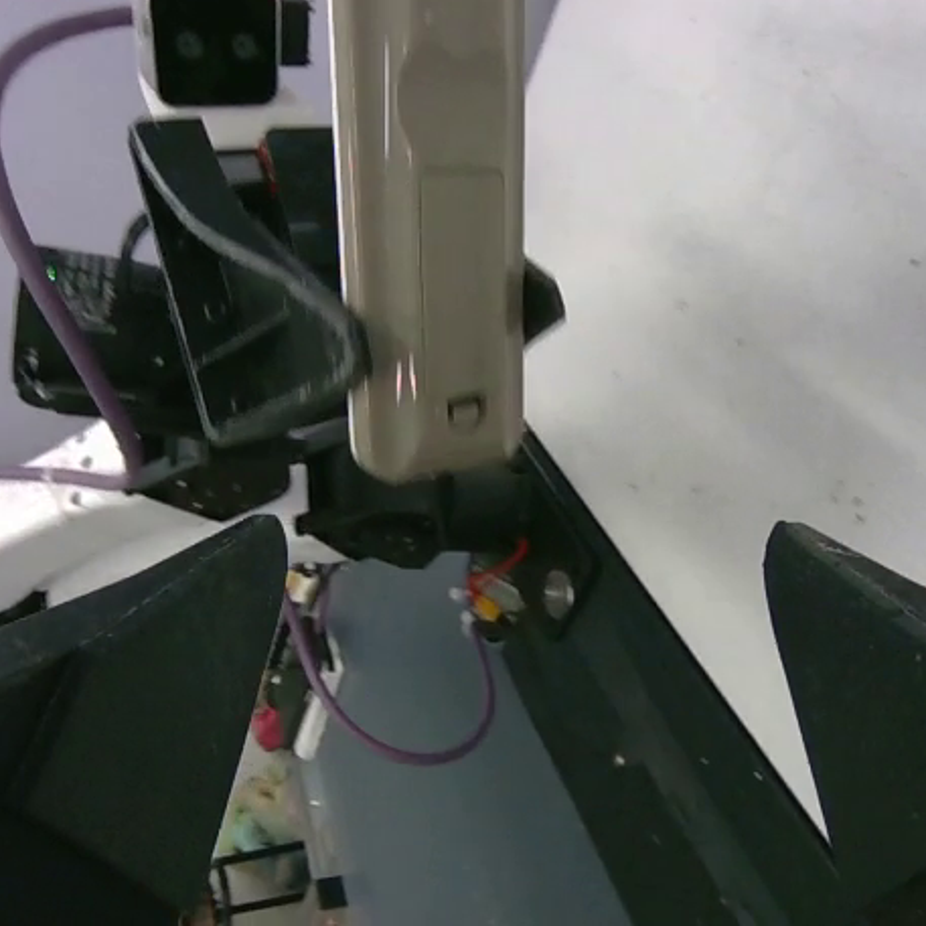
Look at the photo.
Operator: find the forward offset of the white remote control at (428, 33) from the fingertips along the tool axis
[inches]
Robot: Roughly 4.3 in.
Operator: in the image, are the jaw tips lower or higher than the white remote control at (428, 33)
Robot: Lower.
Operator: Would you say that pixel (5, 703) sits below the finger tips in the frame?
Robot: Yes.
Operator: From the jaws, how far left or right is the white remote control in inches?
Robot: Left 0.9 in.
